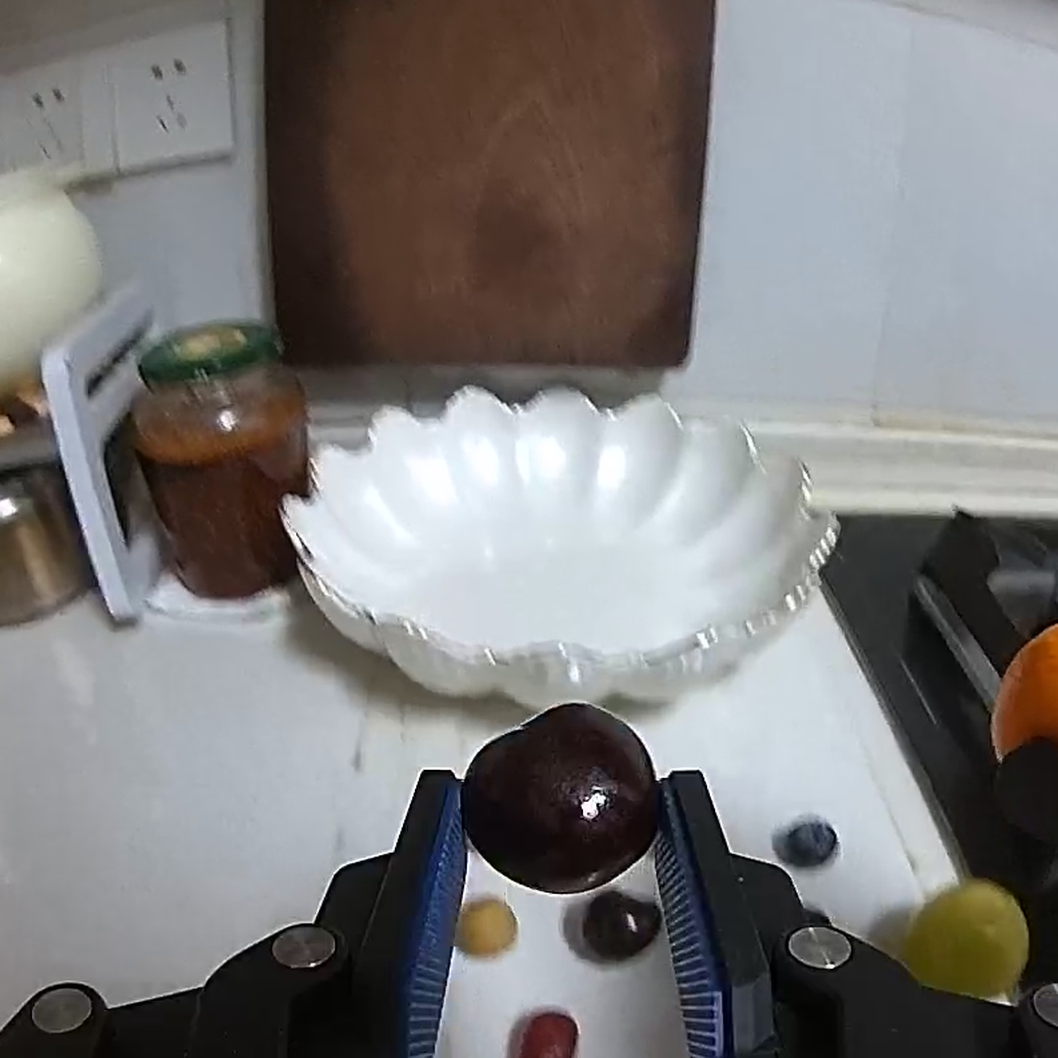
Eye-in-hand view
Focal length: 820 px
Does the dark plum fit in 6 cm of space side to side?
Yep

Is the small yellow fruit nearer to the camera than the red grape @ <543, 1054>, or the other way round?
red grape

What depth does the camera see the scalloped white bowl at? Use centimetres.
50.9

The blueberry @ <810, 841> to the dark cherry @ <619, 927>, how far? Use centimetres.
9.0

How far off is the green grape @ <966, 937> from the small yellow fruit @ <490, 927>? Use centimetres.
16.5

